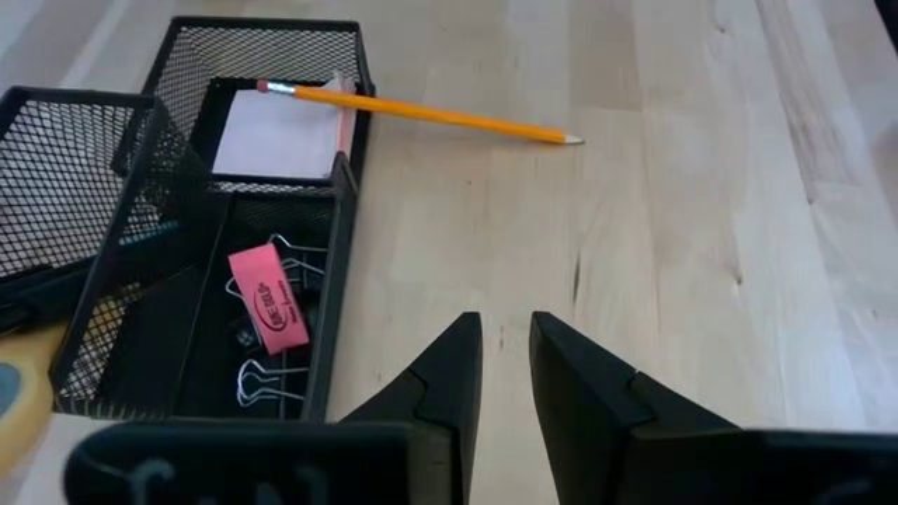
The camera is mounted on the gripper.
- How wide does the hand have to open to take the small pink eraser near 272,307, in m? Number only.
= 0.020
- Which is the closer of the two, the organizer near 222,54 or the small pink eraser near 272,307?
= small pink eraser
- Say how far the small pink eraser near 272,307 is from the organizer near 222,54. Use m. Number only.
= 0.168
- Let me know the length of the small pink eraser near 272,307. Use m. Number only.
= 0.047
